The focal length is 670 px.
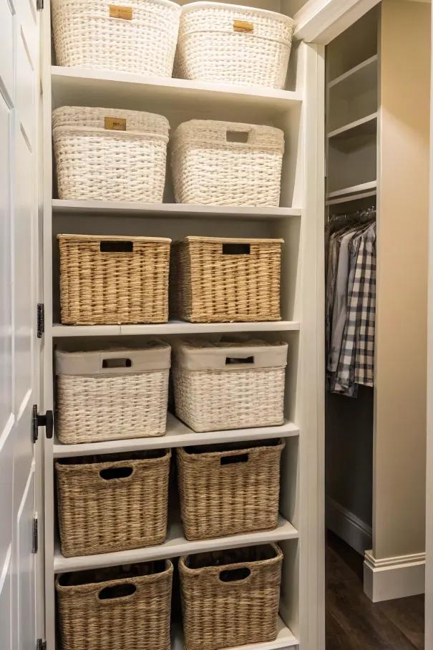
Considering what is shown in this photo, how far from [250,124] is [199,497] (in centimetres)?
134

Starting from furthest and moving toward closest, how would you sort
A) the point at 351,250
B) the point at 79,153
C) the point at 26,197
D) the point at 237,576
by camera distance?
the point at 351,250 > the point at 237,576 > the point at 79,153 > the point at 26,197

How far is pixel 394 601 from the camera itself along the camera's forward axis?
2.83 meters

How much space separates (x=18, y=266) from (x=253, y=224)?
1.36 m

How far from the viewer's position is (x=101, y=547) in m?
2.21

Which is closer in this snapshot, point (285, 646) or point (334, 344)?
point (285, 646)

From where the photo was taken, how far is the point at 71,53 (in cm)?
212

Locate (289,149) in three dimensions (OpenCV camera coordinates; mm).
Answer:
(273, -649, 2468)

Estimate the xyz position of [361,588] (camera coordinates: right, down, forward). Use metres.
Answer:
(0.65, 1.18, 2.93)

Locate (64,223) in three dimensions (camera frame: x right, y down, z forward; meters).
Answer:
(-0.54, -0.36, 2.45)

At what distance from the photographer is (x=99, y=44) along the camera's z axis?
2.11 metres

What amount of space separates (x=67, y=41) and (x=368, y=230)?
4.85 feet

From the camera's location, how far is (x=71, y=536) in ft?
7.17

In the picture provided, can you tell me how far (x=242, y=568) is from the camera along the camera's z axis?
92.4 inches

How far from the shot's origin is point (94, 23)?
82.5 inches

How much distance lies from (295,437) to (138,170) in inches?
42.9

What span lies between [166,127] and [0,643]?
159 cm

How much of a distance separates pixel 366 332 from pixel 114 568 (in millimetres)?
1414

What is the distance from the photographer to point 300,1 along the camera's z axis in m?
2.39

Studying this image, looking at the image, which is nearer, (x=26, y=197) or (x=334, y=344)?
(x=26, y=197)

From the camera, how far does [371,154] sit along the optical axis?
10.8 feet

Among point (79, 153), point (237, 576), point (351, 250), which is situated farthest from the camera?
point (351, 250)

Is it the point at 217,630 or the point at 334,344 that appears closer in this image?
the point at 217,630
